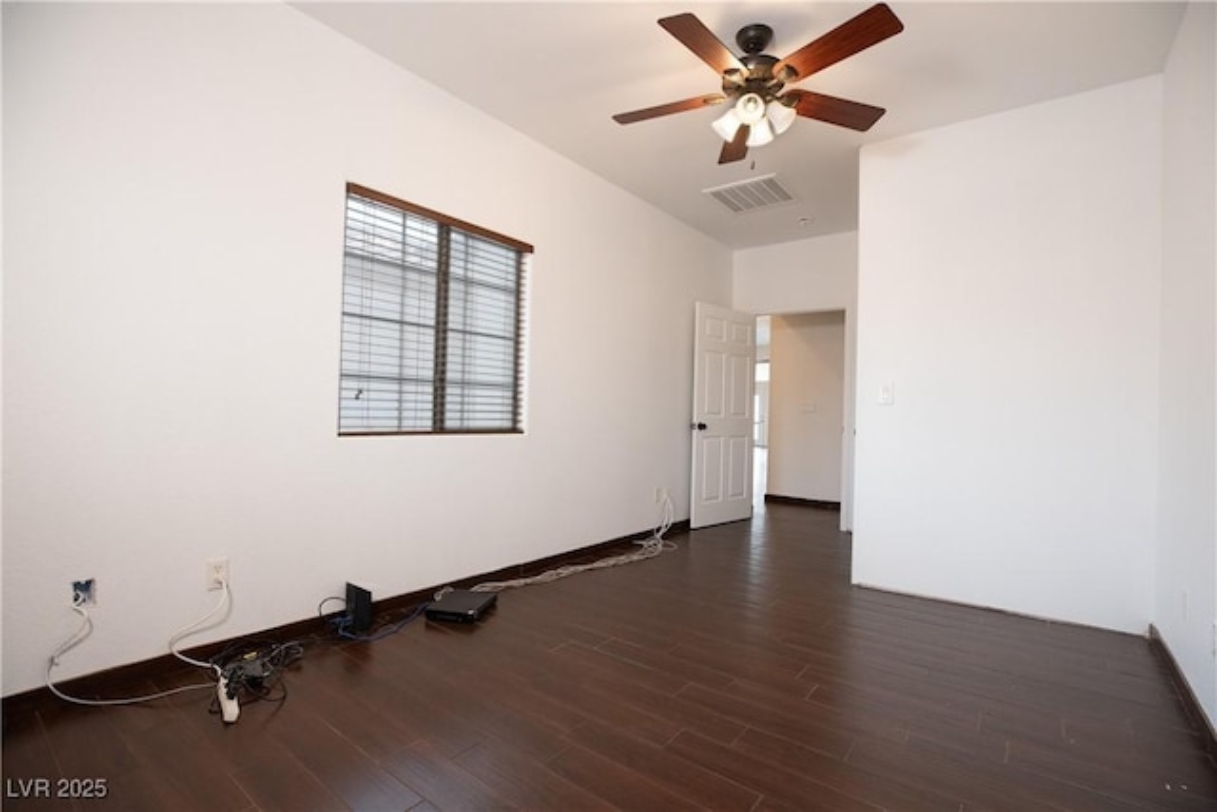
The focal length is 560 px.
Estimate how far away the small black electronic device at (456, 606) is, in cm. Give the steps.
Endpoints: (426, 604), (494, 609)
Actual size ≈ 33.4 cm
Size in the image = √((494 - 426)² + (609 - 604)²) = 68 px
Depth = focal length · actual size / size in the image = 560 · 33.4 / 68 = 275.1 cm
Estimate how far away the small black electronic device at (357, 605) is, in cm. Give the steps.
Endpoints: (356, 584), (358, 635)
Actual size ≈ 22.7 cm
Size in the image = √((358 - 356)² + (635 - 584)²) = 51 px
Depth = focal length · actual size / size in the image = 560 · 22.7 / 51 = 249.3 cm
